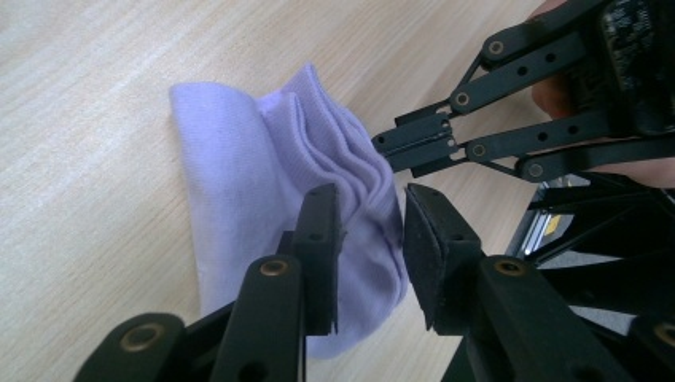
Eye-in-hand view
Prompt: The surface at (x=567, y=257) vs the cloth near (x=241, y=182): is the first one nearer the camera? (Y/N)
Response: N

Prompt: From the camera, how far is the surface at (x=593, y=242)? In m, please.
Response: 1.124 meters

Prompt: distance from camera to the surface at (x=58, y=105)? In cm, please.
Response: 11.1 centimeters

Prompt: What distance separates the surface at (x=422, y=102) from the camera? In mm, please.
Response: 190 millimeters

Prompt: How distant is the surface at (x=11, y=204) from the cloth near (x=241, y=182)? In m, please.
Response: 0.071 meters

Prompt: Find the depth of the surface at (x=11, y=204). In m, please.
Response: 0.104 meters

